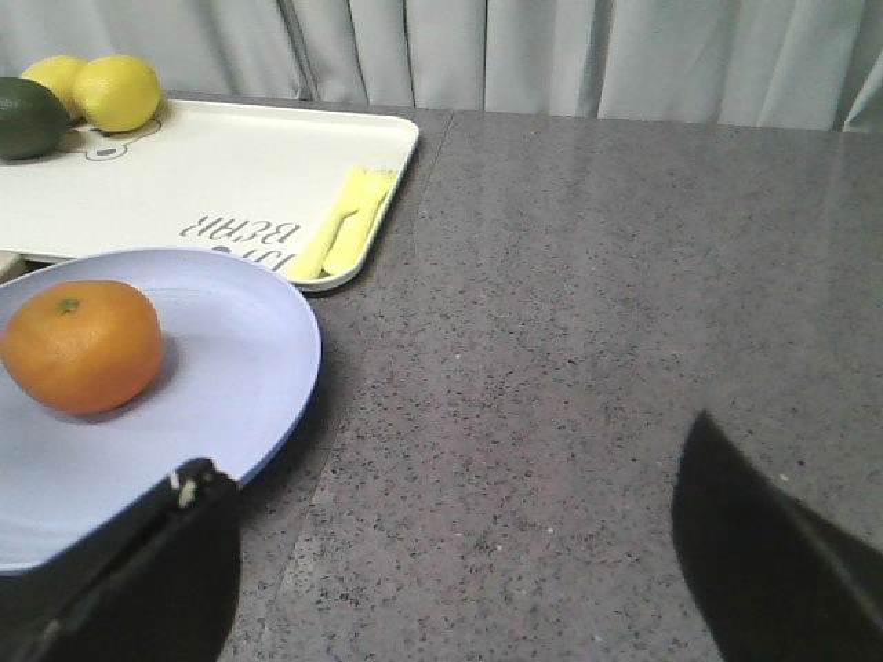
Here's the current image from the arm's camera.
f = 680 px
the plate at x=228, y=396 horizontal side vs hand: Left
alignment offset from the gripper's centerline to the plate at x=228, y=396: 120 mm left / 104 mm down
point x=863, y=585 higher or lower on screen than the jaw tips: Lower
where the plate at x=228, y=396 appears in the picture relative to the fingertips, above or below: Above
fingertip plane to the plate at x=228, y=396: 239 mm
